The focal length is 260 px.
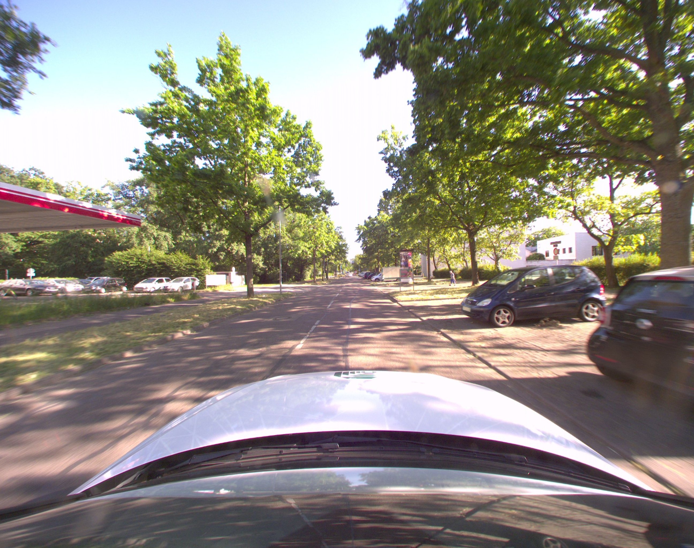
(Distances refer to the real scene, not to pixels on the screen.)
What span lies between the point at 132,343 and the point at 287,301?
33.8ft

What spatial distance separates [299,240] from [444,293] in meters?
32.7

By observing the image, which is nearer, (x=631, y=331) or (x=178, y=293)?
(x=631, y=331)

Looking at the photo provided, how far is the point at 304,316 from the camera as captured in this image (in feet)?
31.5

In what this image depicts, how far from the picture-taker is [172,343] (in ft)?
22.6

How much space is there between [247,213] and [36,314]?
396 inches

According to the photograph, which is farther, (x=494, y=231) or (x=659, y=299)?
(x=494, y=231)

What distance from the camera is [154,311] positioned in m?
12.2

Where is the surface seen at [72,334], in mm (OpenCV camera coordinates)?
(-7799, 1708, 7249)

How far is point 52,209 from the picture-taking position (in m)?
12.2

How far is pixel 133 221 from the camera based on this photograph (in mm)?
16328

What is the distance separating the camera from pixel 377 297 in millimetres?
16885

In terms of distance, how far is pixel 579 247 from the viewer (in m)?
57.1

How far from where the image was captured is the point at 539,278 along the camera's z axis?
8.63m

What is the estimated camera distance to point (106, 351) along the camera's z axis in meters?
5.80

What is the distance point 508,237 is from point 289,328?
2998cm

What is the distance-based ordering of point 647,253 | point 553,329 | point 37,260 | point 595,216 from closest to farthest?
1. point 553,329
2. point 595,216
3. point 647,253
4. point 37,260

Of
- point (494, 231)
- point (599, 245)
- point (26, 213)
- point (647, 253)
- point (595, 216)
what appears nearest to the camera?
point (26, 213)

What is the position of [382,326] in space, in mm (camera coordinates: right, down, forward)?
(888, 1559, 7635)

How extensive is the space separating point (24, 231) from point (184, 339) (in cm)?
2048

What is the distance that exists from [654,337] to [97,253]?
6487 centimetres

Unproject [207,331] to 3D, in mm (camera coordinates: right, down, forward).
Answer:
(-4610, 1852, 8295)

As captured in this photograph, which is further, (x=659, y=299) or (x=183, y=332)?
(x=183, y=332)
